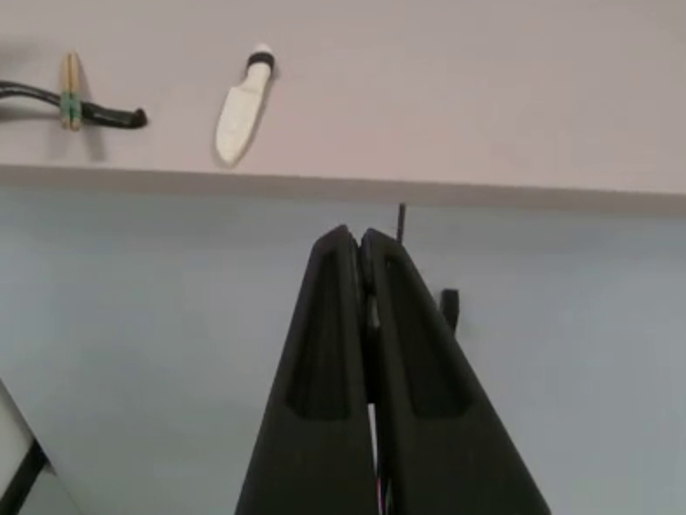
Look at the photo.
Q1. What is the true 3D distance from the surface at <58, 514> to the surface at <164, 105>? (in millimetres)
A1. In the real scene, the surface at <58, 514> and the surface at <164, 105> are separated by 638 mm, point to point.

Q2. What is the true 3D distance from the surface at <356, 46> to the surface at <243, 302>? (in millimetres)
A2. In the real scene, the surface at <356, 46> and the surface at <243, 302> are separated by 271 mm, point to point.

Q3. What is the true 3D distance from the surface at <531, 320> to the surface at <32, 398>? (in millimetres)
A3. In the real scene, the surface at <531, 320> and the surface at <32, 398> are separated by 502 mm, point to point.

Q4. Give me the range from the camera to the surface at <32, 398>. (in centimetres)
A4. In this image, the depth of the surface at <32, 398> is roughly 57.9 cm.

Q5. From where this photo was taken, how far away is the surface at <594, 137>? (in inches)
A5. Along the camera's viewing axis, the surface at <594, 137> is 16.1 in out.

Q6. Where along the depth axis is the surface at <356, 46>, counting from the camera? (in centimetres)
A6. From where the picture was taken, the surface at <356, 46> is about 54.7 cm away.

